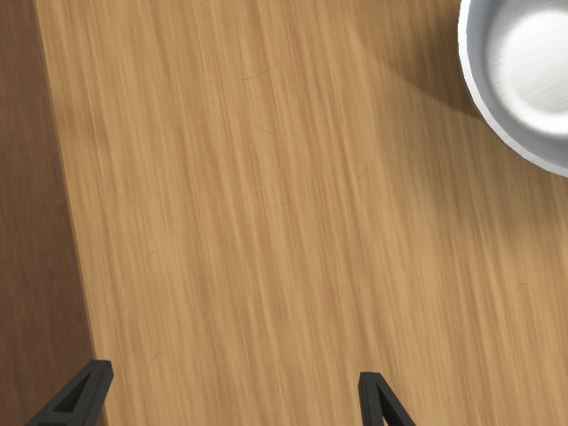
- depth of pixel (386,351)
- roughly 210mm
- What distance is pixel (268,142) from the camera at?
- roughly 210mm
- please estimate depth for pixel (382,11)
- roughly 214mm
- What's the depth to pixel (209,177)?
- roughly 209mm
- Estimate the distance between the camera and pixel (455,212).
- roughly 213mm
- Depth of pixel (222,114) from the viewer?
- roughly 210mm
- Tell me the distance between the camera and pixel (564,204).
- roughly 215mm
